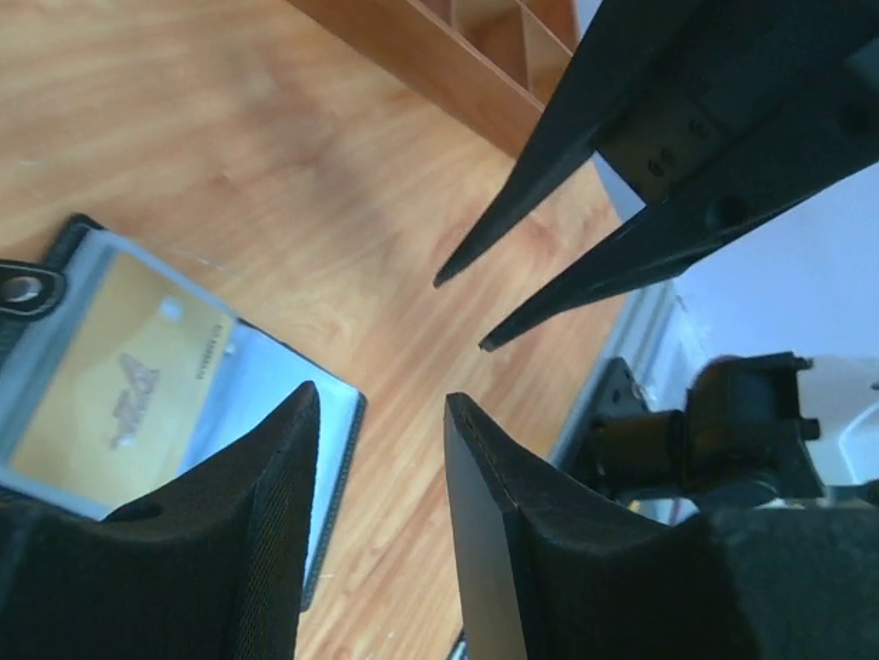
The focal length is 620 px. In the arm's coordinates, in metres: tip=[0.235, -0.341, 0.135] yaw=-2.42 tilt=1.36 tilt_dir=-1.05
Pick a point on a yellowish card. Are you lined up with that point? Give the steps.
Yellowish card: pixel (107, 438)
Spot straight below the gripper: (163, 465)
Error right in the image ≈ -0.027 m
Error up in the image ≈ 0.004 m
Image right, in the arm's axes = (cos(yaw), sin(yaw)) = (cos(-2.42), sin(-2.42)) = (-0.751, -0.661)
Image up, in the arm's axes = (-sin(yaw), cos(yaw)) = (0.661, -0.751)
Move = error right × image right + error up × image up = -0.027 × (-0.751, -0.661) + 0.004 × (0.661, -0.751) = (0.023, 0.015) m
Goal = tip + move = (0.235, -0.341) + (0.023, 0.015) = (0.258, -0.326) m
Distance to move = √(0.023² + 0.015²) = 0.027 m
Lined up (within 0.02 m)? 0.027 ≥ 0.02, so no
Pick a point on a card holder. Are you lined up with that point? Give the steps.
Card holder: pixel (14, 290)
Spot straight below the gripper: (163, 465)
Error right in the image ≈ -0.070 m
Error up in the image ≈ 0.036 m
Image right, in the arm's axes = (cos(yaw), sin(yaw)) = (cos(-2.42), sin(-2.42)) = (-0.751, -0.661)
Image up, in the arm's axes = (-sin(yaw), cos(yaw)) = (0.661, -0.751)
Move = error right × image right + error up × image up = -0.070 × (-0.751, -0.661) + 0.036 × (0.661, -0.751) = (0.076, 0.019) m
Goal = tip + move = (0.235, -0.341) + (0.076, 0.019) = (0.311, -0.322) m
Distance to move = √(0.076² + 0.019²) = 0.078 m
Lined up (within 0.02 m)? 0.078 ≥ 0.02, so no
